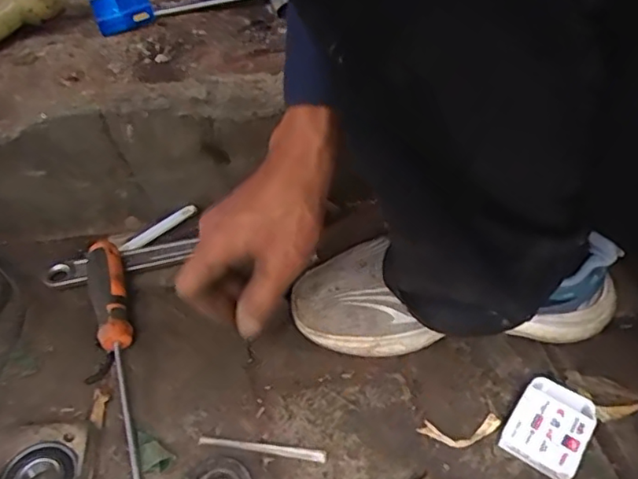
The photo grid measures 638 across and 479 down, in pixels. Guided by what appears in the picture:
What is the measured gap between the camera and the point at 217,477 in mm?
413

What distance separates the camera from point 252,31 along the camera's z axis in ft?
1.942

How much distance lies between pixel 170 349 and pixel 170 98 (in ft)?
0.729

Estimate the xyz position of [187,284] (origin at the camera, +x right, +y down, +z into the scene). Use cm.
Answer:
(-9.3, 3.1, 40.8)

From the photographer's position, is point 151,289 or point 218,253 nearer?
point 218,253

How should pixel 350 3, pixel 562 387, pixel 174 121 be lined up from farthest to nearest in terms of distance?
1. pixel 174 121
2. pixel 562 387
3. pixel 350 3

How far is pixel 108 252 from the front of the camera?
0.524m

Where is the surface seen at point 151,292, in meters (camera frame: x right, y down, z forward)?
(-0.158, 0.050, 0.544)

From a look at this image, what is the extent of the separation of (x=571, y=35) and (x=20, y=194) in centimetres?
51.1

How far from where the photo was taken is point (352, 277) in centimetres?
49.2

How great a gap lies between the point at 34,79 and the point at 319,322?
0.341 metres

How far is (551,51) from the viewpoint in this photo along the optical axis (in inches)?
8.10

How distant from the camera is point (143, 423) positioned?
0.445m

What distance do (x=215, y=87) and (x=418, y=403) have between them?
1.066 ft

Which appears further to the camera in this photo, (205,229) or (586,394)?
(586,394)

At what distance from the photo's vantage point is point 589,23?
19.2cm

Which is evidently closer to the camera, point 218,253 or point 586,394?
point 218,253

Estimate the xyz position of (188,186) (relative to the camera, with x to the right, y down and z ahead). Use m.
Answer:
(-0.132, -0.054, 0.581)

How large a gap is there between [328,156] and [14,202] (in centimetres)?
34.3

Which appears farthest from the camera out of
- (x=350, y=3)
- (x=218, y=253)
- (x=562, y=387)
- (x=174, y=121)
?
(x=174, y=121)

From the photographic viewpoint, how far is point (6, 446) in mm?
405

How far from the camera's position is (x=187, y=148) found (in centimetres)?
54.9

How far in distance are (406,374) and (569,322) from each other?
0.147 metres
